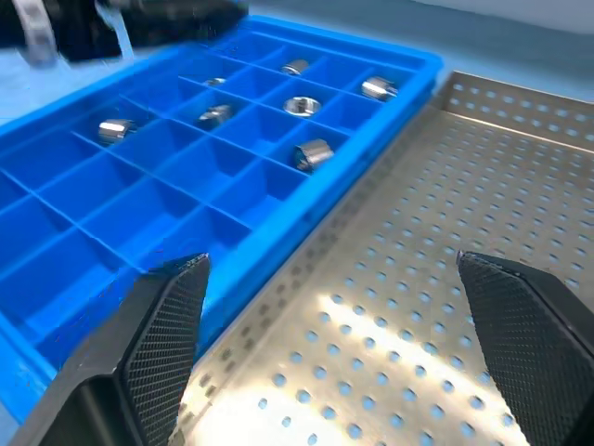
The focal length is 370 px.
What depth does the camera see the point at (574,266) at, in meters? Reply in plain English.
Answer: The point at (574,266) lies at roughly 0.252 m from the camera.
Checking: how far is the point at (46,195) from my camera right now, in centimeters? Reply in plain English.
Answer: The camera sees the point at (46,195) at a depth of 24.5 cm.
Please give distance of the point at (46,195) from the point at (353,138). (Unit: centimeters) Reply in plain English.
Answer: The real-world distance between the point at (46,195) and the point at (353,138) is approximately 21.2 cm.
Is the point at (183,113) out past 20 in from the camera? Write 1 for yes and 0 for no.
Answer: 0
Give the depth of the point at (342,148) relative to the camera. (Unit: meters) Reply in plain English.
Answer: Along the camera's viewing axis, the point at (342,148) is 0.246 m out.
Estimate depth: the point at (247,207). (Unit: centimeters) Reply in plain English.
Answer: Measured from the camera, the point at (247,207) is 27.6 cm away.
